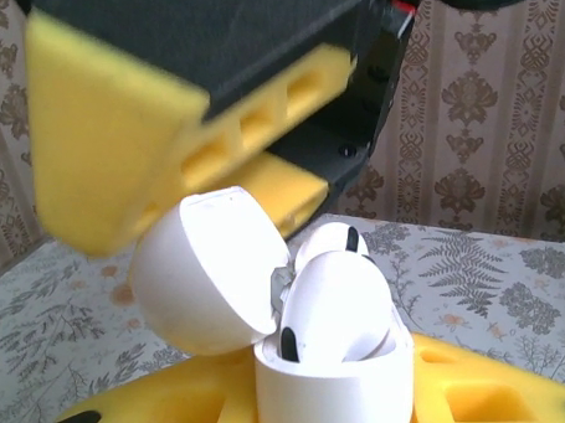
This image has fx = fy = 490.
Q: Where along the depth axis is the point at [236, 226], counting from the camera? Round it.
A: 0.06 m
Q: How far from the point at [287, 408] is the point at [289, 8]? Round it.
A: 0.06 m
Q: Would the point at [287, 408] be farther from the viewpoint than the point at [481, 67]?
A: no
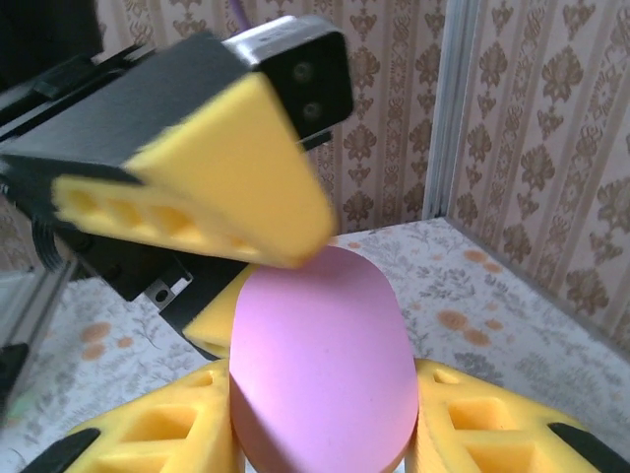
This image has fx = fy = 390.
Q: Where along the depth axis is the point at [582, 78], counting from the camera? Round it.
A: 0.51 m
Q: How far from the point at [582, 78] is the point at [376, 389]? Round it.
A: 0.60 m
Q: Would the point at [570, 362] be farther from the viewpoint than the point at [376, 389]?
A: yes
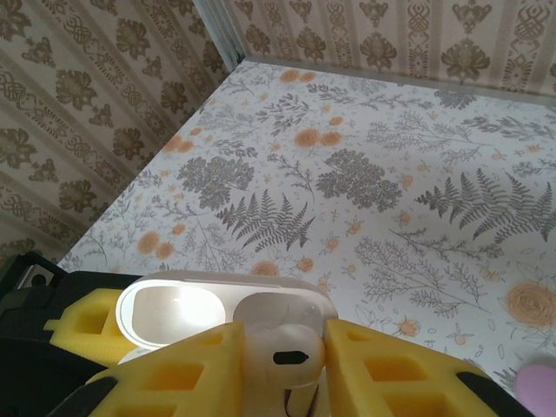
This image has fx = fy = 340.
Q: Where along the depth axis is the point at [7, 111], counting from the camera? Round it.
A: 0.52 m
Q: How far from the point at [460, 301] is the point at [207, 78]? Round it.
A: 0.69 m
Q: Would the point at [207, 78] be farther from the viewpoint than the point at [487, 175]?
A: yes
